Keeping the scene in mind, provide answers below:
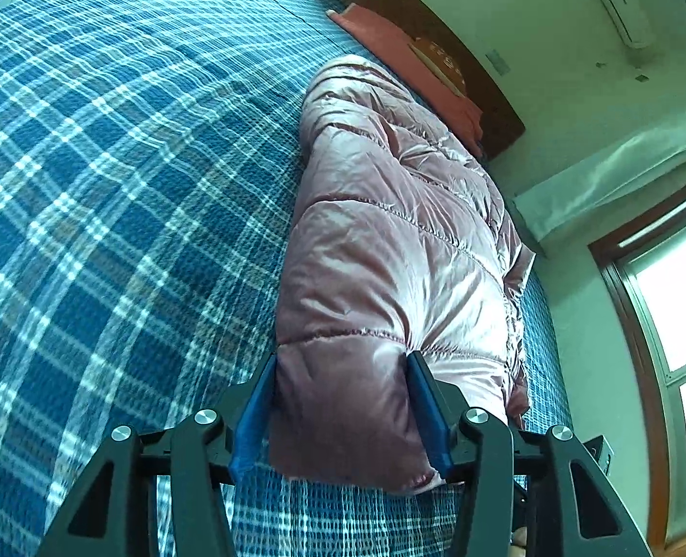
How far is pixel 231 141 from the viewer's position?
0.197 metres

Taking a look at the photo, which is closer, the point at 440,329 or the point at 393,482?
the point at 393,482

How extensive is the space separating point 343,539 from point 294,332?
0.405 feet

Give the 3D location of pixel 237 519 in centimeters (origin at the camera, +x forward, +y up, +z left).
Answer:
(9.5, -10.7, 4.7)

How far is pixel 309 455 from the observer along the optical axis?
0.325 ft

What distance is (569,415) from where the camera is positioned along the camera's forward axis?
70.5cm

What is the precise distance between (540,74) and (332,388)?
2.195 m

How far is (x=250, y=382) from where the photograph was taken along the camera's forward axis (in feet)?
0.309

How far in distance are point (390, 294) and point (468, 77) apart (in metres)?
1.866

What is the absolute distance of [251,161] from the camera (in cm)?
20.4

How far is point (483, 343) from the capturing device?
15.1cm

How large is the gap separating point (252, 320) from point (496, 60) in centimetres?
203.0

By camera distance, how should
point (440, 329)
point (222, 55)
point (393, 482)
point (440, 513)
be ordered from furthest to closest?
point (222, 55) → point (440, 513) → point (440, 329) → point (393, 482)

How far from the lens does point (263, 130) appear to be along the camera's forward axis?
0.758 feet

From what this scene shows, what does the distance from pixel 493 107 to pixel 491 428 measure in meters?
2.000

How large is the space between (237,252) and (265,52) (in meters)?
0.330

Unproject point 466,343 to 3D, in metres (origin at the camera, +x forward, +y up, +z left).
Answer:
(0.143, -0.033, -0.064)

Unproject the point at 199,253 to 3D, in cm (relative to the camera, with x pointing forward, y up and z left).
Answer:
(14.6, 1.4, 7.7)

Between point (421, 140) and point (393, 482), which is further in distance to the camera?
point (421, 140)

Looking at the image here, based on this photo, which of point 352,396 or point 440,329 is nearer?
point 352,396

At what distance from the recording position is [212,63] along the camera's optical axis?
221mm

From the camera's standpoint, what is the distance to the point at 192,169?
0.531 ft

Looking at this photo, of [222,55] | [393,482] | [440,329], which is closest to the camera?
[393,482]
